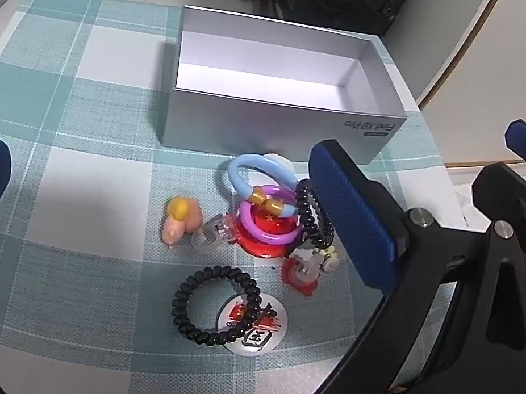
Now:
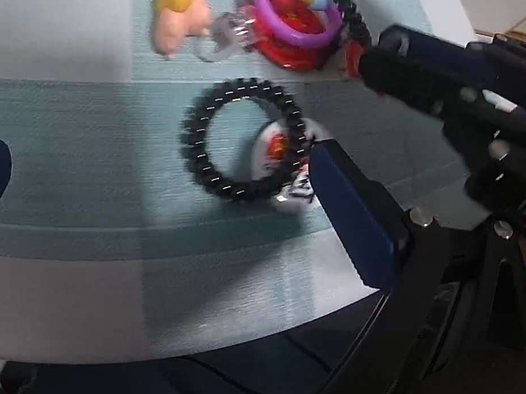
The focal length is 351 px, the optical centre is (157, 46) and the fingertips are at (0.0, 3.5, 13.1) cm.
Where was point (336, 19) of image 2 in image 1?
[298, 226]
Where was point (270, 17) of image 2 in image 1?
[248, 222]
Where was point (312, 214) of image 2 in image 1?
[260, 358]
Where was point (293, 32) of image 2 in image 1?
[264, 234]
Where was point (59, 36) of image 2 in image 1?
[94, 222]
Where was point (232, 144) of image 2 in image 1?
[205, 307]
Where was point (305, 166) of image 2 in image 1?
[257, 326]
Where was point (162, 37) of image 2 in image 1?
[166, 235]
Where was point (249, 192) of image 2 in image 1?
[210, 340]
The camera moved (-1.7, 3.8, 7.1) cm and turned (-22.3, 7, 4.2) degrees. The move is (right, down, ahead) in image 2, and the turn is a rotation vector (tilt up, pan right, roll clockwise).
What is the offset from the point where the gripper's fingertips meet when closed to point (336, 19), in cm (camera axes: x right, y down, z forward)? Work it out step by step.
Same point in image 1: (298, 226)
Lens distortion: too large to triangulate
Depth: about 15.4 cm
Right of the camera: about 8.7 cm
Down from the camera: about -1.3 cm
Offset = (right, down, depth) - fingertips = (8.7, -1.3, 15.4) - (0.0, 3.5, 13.1) = (8.7, -4.8, 2.3) cm
Between the fingers? no
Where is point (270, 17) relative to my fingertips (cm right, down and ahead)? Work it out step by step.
Same point in image 1: (248, 222)
Lens distortion: too large to triangulate
Depth: about 15.1 cm
Right of the camera = (x - centre x) * depth / focal length = (270 - 157) * 15.1 / 351 = 4.9 cm
Down from the camera = (y - centre y) * depth / focal length = (17 - 46) * 15.1 / 351 = -1.2 cm
Offset = (right, down, depth) - fingertips = (4.9, -1.2, 15.1) - (0.0, 3.5, 13.1) = (4.9, -4.7, 2.0) cm
Between the fingers? no
